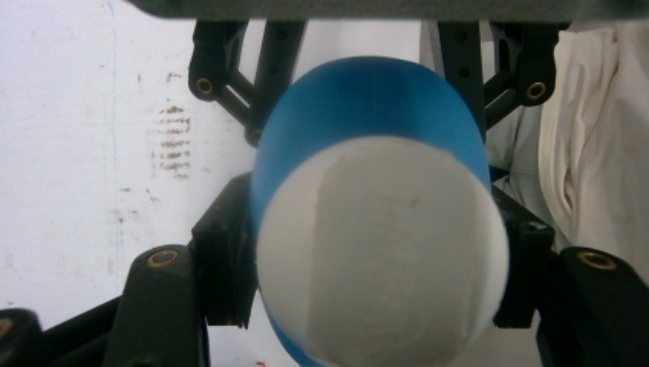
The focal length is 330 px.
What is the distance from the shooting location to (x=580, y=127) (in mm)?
383

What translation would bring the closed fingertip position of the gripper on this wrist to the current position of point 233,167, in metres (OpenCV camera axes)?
(-0.101, -0.024, 0.217)

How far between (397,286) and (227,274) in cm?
3.9

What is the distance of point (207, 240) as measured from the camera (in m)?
0.074

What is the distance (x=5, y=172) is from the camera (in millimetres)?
336

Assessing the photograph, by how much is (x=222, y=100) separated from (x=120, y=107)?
28.6 cm

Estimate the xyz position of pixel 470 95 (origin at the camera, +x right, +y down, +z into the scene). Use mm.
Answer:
(44, -27, 99)

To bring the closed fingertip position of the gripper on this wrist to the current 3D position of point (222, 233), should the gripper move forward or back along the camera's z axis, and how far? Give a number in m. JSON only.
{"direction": "back", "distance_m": 0.040}

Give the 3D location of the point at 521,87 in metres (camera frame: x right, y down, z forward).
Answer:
(0.057, -0.028, 0.096)

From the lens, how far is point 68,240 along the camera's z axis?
0.338 meters

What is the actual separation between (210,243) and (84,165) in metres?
0.341

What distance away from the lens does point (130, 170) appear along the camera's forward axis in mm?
333

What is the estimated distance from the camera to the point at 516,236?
7.3cm

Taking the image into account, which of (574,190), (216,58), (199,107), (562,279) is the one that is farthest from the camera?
(574,190)

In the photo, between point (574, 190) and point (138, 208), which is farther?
point (574, 190)

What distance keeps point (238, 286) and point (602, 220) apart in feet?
1.480

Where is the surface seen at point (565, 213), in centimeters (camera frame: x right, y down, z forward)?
(29.1, 3.6, 40.0)

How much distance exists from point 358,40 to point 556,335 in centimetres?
30.8

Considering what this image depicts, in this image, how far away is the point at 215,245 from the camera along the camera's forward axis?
2.91 inches

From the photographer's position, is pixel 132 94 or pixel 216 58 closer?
pixel 216 58

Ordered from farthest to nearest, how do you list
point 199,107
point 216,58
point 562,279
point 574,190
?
point 574,190
point 199,107
point 216,58
point 562,279

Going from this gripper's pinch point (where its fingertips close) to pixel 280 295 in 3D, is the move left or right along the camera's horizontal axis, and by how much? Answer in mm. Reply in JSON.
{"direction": "left", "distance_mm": 18}

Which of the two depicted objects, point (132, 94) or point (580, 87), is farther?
point (580, 87)

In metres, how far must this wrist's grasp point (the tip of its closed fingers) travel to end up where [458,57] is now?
0.055

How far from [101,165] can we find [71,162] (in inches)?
1.26

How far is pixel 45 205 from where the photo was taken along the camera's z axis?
13.27 inches

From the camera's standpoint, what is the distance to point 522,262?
0.242 feet
